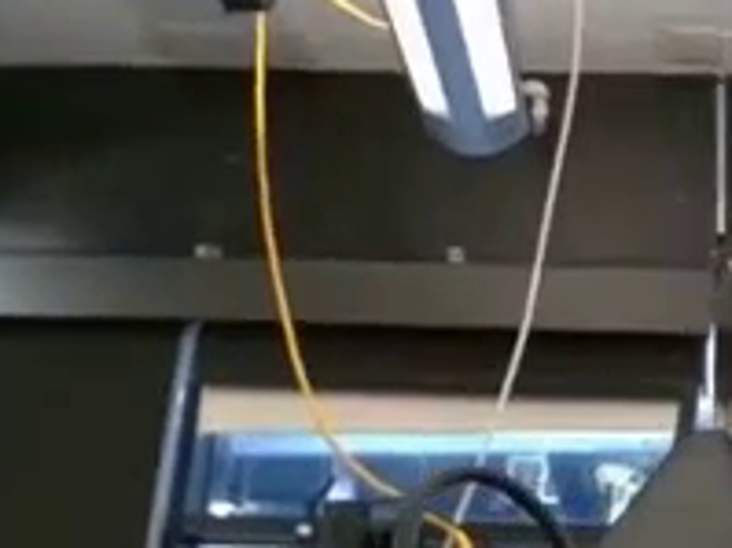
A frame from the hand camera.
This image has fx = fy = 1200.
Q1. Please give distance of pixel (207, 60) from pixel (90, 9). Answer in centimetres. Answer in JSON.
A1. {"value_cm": 37}

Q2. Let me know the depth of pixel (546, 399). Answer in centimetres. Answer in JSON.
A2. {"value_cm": 341}

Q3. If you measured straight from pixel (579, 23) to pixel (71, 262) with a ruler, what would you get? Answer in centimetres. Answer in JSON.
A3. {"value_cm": 164}

